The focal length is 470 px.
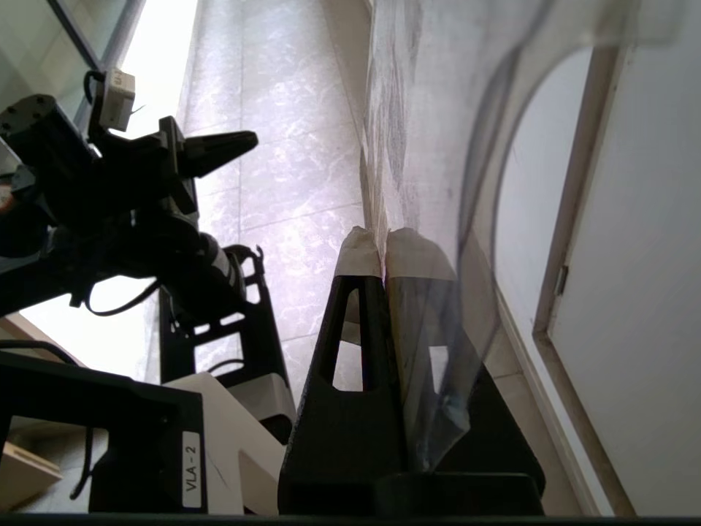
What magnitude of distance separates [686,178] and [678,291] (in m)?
0.158

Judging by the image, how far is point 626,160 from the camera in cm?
68.5

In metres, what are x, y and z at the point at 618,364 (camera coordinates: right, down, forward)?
(0.477, 0.181, 0.846)

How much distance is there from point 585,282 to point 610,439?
32.5 cm

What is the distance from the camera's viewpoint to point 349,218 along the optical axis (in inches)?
77.82

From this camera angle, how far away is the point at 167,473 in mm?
210

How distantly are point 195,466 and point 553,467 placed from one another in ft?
4.042

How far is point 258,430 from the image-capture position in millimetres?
308

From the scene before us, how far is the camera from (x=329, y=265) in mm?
1826

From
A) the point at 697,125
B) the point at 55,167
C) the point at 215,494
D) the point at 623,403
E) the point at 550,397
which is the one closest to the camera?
the point at 215,494

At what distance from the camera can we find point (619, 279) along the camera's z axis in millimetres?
781

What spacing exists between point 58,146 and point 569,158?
76.4 cm

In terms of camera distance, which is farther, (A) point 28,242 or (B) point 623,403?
(B) point 623,403

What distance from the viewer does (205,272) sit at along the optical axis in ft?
1.504

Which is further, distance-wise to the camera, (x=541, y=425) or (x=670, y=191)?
(x=541, y=425)

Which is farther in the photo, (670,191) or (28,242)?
(670,191)

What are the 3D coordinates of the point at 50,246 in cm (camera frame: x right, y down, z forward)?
(-25.3, -1.4, 39.1)

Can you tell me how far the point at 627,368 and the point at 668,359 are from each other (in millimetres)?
134

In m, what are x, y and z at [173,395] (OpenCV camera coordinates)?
(-0.088, 0.066, 0.232)

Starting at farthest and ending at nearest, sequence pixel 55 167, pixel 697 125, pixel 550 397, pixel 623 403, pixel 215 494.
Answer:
pixel 550 397 → pixel 623 403 → pixel 697 125 → pixel 55 167 → pixel 215 494

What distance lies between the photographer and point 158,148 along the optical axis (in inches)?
15.13

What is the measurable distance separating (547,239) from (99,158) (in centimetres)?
85.8

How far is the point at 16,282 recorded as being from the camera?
0.394 m
